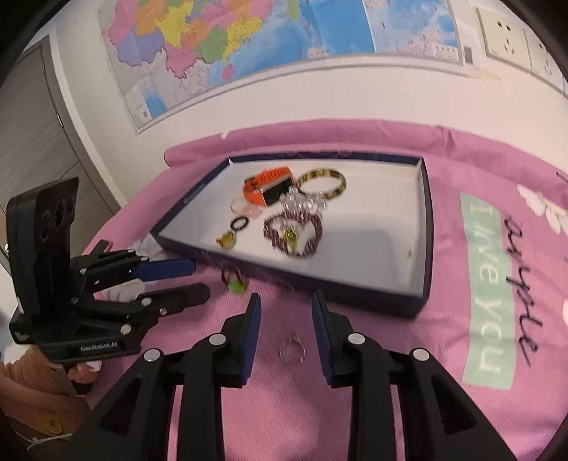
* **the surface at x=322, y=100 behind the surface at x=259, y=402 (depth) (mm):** 185
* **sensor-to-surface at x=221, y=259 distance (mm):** 181
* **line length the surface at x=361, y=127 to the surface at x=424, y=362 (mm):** 330
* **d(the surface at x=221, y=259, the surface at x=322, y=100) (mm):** 303
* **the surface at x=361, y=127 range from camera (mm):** 289
